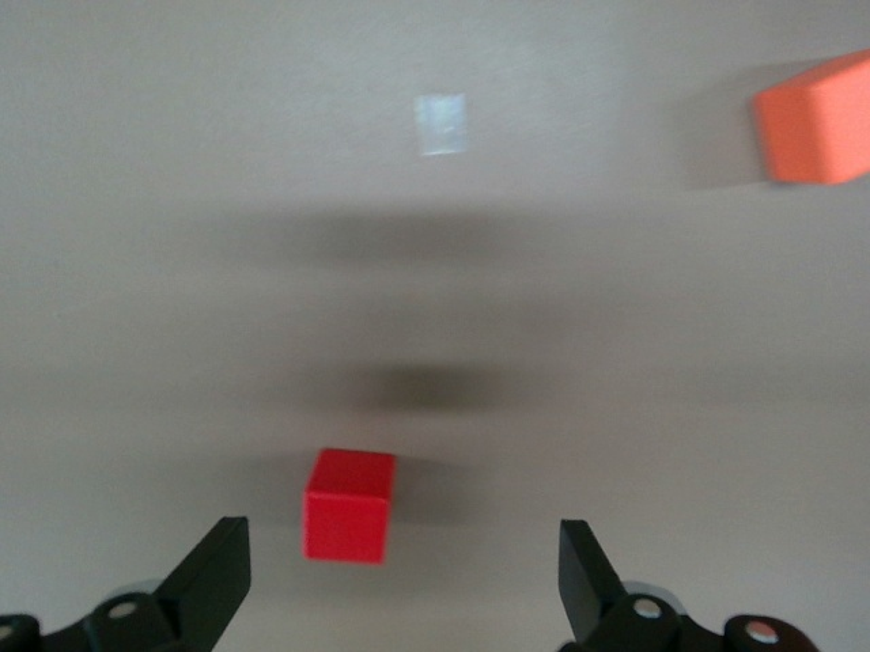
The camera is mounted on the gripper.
Tell me if the red block at 348,507 would slide into a 10 cm opening without touching the sides. Write 1 for yes and 0 for no.

1

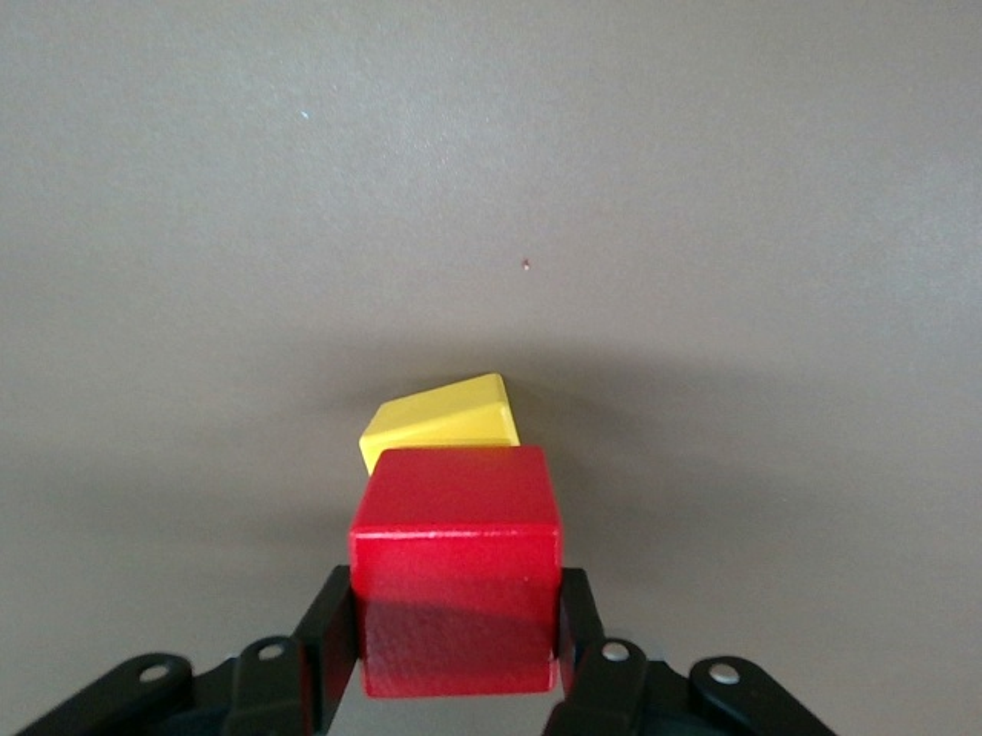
Tell me if the deep red cube at 456,566 would slide into a 6.8 cm opening without touching the sides. Write 1 for yes and 0 for no.

1

